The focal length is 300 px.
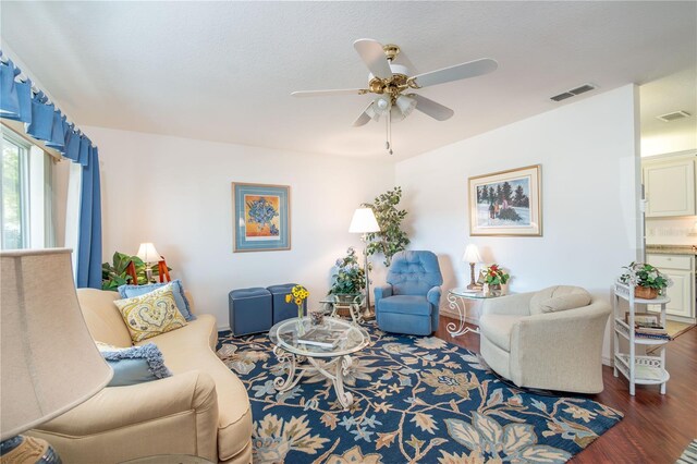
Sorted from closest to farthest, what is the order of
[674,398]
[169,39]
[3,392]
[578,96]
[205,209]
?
1. [3,392]
2. [169,39]
3. [674,398]
4. [578,96]
5. [205,209]

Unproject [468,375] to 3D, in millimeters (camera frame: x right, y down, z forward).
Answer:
(1069, 1272, 2664)

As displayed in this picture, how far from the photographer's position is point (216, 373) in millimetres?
1903

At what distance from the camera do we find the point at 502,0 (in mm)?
1637

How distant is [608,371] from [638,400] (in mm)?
507

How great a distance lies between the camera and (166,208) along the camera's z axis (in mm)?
3754

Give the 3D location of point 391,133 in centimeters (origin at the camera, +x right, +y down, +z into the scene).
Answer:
(55, -127, 385)

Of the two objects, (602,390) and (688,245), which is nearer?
(602,390)

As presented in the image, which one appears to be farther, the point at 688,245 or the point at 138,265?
the point at 688,245

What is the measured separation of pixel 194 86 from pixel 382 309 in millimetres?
3042

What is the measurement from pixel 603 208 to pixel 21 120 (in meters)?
4.48

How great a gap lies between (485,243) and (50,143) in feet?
14.6

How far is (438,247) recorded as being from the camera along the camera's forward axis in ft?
15.5

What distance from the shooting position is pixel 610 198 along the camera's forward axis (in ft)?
9.23

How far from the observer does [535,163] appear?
3408mm

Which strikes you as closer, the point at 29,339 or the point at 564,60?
the point at 29,339

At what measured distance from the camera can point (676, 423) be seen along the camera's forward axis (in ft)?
6.44

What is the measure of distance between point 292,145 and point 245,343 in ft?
8.80

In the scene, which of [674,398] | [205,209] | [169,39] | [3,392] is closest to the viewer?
[3,392]

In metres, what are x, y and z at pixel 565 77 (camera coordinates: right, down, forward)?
(1.80, -1.28, 2.49)

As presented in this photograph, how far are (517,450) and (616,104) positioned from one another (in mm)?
2986

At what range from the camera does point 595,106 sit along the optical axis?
113 inches

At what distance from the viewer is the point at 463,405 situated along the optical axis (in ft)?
7.24
